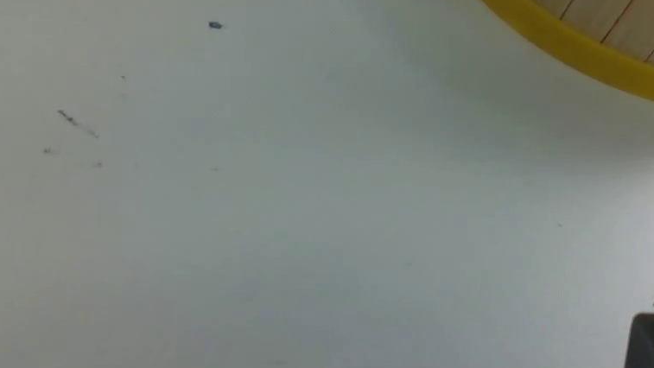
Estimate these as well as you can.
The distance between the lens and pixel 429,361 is 22.4 centimeters.
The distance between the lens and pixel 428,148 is 27.0 centimeters.
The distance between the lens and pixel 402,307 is 23.2 centimeters.
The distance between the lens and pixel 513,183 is 26.9 centimeters.
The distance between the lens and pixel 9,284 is 21.0 centimeters.
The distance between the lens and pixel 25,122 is 23.8 centimeters.
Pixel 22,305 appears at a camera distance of 20.7 centimeters.
